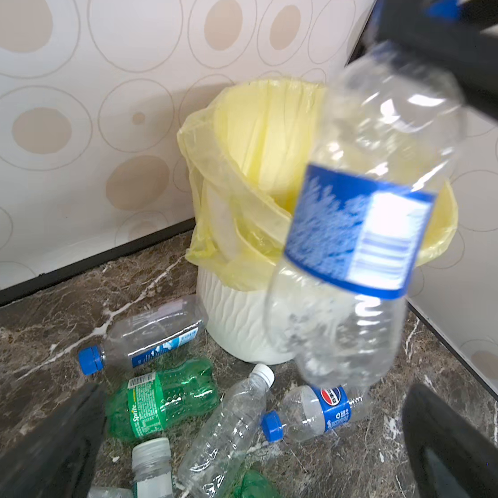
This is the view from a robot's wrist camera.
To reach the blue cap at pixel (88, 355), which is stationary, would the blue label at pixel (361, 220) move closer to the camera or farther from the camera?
farther
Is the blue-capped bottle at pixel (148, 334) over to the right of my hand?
no
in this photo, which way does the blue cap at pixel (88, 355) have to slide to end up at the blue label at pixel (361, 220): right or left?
right
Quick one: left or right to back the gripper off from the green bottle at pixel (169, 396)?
right
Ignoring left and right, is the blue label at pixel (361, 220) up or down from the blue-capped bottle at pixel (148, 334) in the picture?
up
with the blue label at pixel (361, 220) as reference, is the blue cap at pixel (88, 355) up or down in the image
down
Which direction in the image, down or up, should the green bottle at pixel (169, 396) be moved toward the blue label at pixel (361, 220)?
up
